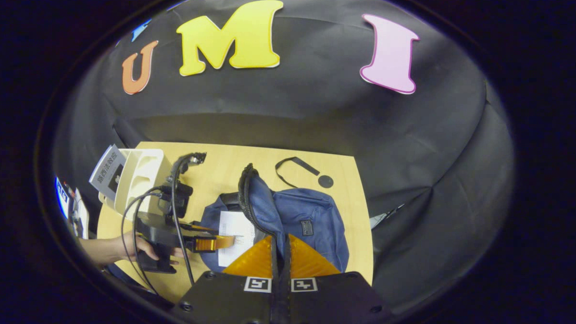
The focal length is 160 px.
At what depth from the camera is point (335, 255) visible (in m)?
0.309

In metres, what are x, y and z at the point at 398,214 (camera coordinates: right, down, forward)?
(0.674, 0.325, 0.737)

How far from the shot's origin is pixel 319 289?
0.171 ft

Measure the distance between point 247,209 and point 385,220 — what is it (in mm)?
1050

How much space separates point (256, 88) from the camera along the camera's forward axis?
429 mm

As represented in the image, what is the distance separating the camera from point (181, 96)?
1.487 ft

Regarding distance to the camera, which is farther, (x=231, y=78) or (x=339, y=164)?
(x=339, y=164)

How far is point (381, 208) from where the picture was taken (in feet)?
2.528

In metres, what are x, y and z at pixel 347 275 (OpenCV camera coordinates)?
(0.035, 0.070, 0.061)

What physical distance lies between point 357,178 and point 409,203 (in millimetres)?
461

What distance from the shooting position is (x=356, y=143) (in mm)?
552

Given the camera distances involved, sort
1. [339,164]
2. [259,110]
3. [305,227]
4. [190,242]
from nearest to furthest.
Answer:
1. [190,242]
2. [305,227]
3. [259,110]
4. [339,164]

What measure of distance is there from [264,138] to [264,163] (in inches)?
4.29

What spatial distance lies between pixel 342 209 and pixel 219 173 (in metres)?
0.450

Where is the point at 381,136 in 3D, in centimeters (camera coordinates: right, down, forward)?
(33.2, -11.2, 49.2)

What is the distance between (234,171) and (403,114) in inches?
24.79

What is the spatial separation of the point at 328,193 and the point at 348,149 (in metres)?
0.225

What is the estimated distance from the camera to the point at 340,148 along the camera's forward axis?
0.605 metres

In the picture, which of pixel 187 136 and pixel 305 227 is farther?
pixel 187 136

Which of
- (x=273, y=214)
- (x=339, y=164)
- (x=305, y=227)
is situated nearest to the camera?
(x=273, y=214)

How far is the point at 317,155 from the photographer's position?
2.108ft

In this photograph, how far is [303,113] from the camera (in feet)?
1.583

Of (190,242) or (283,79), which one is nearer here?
(190,242)
